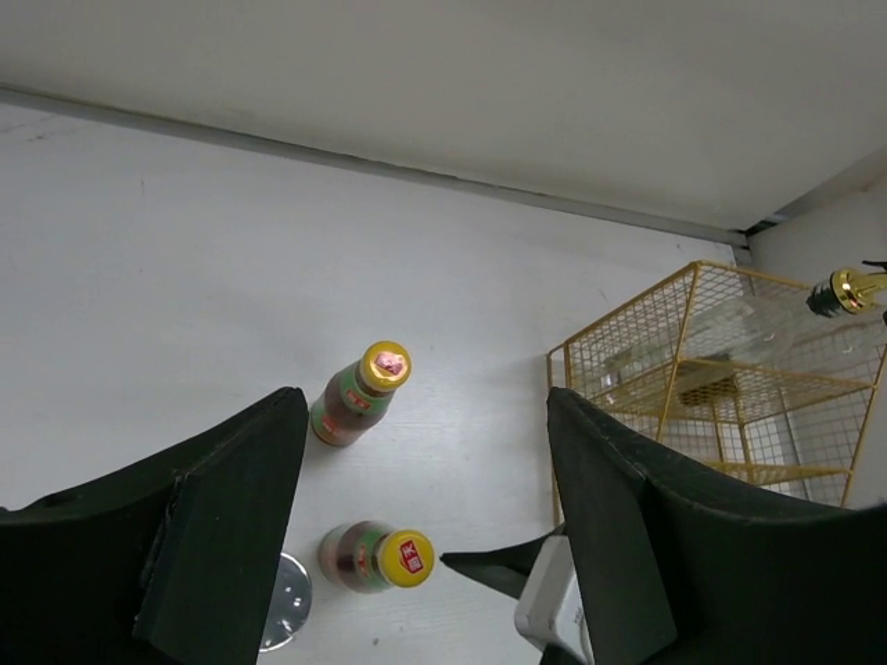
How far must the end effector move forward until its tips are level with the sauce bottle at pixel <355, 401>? 13.3 cm more.
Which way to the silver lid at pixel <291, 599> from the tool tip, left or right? left
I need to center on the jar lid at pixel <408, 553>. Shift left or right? Left, as far as I can tell.
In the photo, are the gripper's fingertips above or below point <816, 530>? In the photo, the gripper's fingertips are above point <816, 530>.
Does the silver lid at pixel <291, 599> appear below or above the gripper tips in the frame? The silver lid at pixel <291, 599> appears below the gripper tips in the frame.
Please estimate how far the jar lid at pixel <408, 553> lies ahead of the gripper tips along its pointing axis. 2.3 cm forward.
